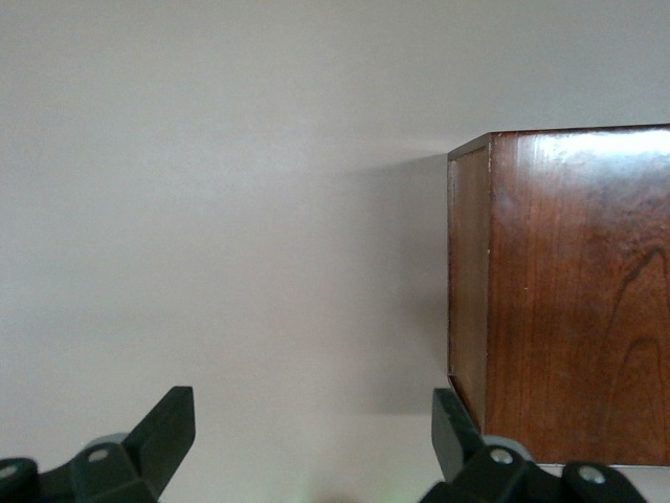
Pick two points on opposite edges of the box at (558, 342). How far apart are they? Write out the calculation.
Real size ≈ 33.7 cm
Edge pixels: (558, 130), (558, 462)
Size in the image = 462 - 130 = 332 px
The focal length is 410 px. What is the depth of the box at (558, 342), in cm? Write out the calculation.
Depth = focal length * real size / size in the image = 410 * 33.7 / 332 = 41.6 cm
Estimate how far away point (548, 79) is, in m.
0.561
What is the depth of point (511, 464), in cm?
10.1
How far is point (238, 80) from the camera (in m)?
0.593
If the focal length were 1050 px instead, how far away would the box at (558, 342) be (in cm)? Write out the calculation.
Depth = focal length * real size / size in the image = 1050 * 33.7 / 332 = 106.6 cm
